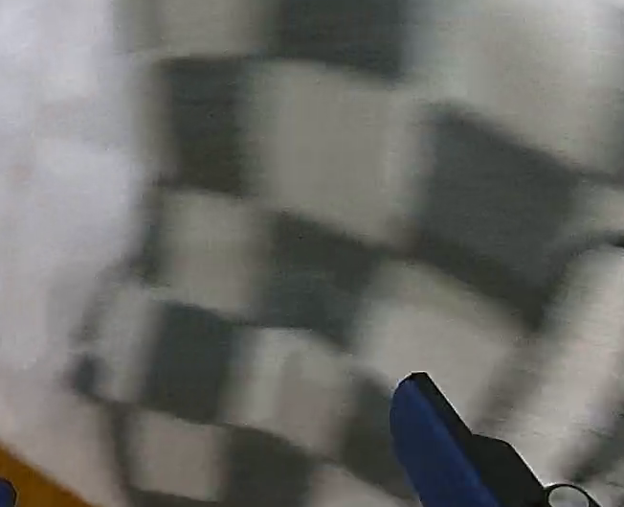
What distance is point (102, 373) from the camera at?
~0.302 meters
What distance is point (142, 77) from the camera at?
~0.279 meters
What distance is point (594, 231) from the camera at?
~0.217 meters
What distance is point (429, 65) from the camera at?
~0.230 meters
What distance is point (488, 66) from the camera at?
~0.224 meters
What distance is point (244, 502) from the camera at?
~0.277 meters
